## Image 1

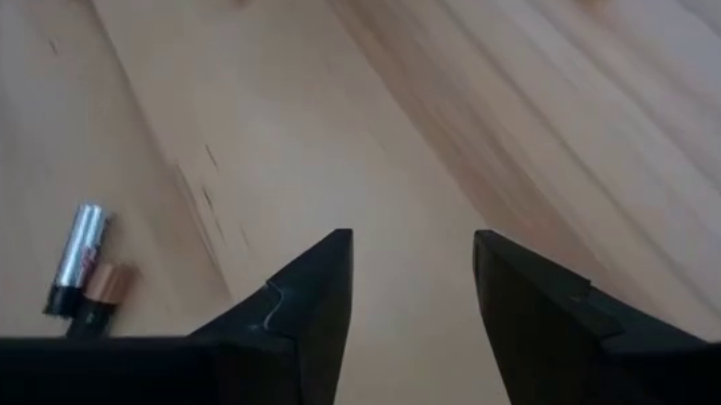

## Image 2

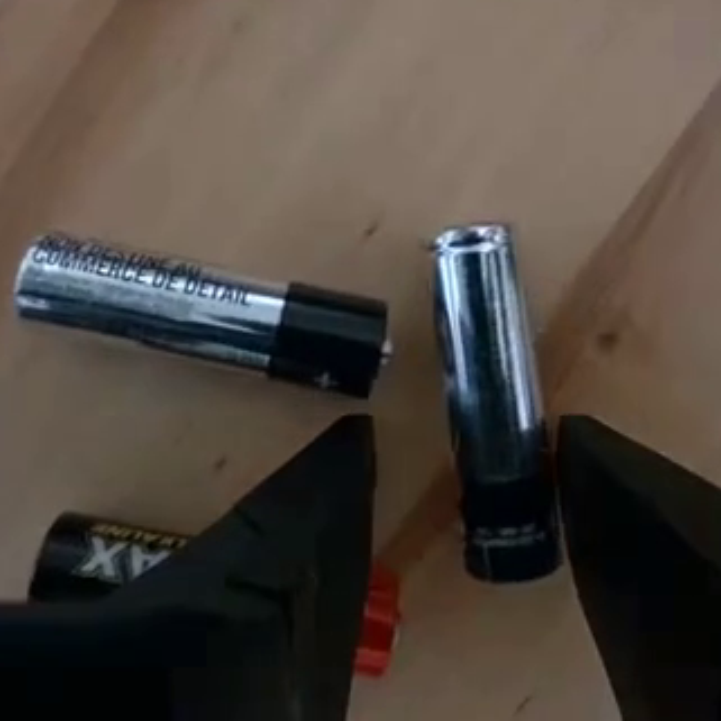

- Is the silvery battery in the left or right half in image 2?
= right
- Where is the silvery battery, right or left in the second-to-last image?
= left
